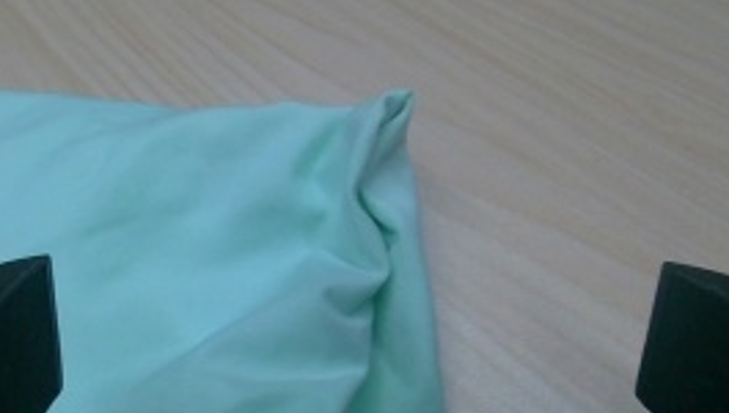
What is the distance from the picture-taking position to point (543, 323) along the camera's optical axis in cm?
15.2

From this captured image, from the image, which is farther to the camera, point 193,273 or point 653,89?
point 653,89

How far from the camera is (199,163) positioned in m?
0.18

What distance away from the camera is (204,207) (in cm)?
16.8

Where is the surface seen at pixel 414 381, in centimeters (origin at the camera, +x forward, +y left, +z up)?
(13.9, -1.1, -4.0)

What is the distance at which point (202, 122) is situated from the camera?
18.8cm

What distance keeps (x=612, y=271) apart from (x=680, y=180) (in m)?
0.04

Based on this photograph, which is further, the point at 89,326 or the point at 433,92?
the point at 433,92

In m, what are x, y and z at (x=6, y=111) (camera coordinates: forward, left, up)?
(0.188, 0.120, 0.032)

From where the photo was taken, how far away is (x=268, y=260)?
158 mm

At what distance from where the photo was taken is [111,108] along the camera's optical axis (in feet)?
0.63

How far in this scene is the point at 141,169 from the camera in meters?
0.18

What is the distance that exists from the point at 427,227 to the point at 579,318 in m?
0.04

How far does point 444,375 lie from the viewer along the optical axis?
0.464ft

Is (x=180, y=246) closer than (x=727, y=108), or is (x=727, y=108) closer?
(x=180, y=246)

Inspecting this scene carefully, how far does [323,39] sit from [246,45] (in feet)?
0.09

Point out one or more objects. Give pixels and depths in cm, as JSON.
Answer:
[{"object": "counter", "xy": [532, 108], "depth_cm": 20.1}, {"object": "shirt", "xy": [119, 284], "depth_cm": 15.0}]

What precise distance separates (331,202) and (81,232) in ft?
0.23
